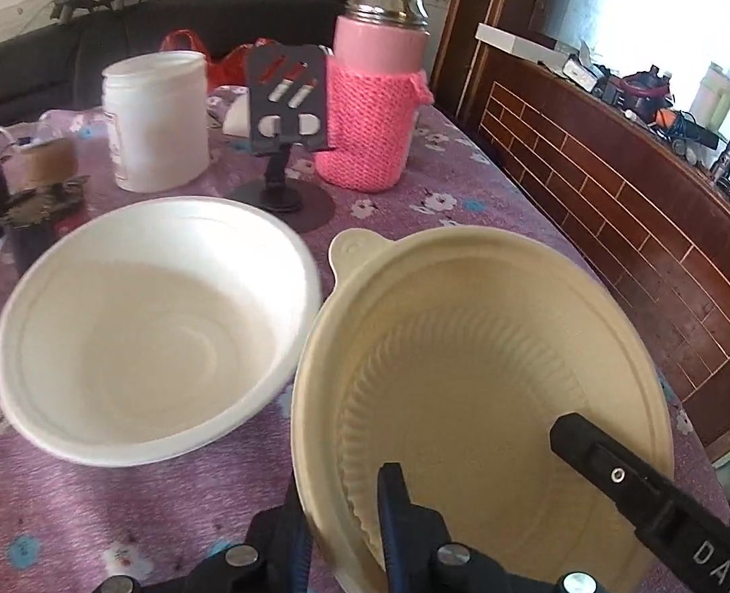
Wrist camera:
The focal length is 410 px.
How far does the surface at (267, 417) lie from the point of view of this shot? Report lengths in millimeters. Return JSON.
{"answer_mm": 184}
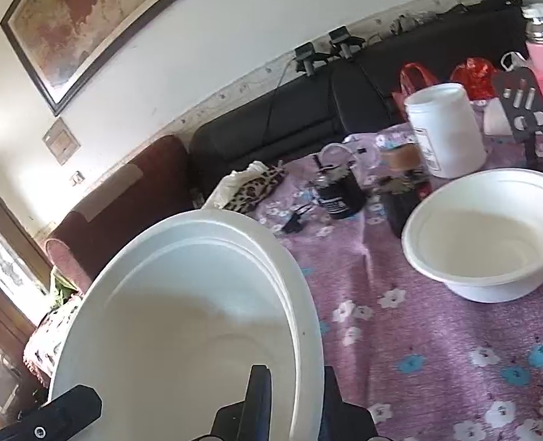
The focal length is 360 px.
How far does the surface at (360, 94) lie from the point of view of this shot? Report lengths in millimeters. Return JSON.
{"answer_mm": 1376}
